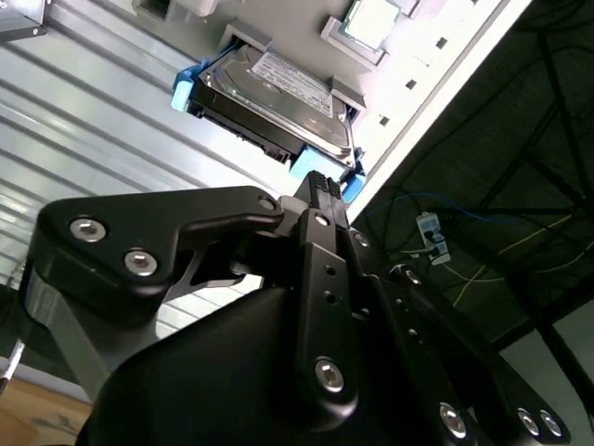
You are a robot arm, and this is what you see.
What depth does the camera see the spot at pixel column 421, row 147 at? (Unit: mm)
That's 1218 mm.
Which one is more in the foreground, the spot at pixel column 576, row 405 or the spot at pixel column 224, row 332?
The closer one is the spot at pixel column 224, row 332.
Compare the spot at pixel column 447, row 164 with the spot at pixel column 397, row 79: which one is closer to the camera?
It's the spot at pixel column 397, row 79.
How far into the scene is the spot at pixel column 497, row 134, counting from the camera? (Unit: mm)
Somewhere near 1171 mm.
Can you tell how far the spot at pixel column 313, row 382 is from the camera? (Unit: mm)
That's 62 mm.
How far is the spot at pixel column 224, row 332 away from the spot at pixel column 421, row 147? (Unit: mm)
About 1254 mm, straight-line.
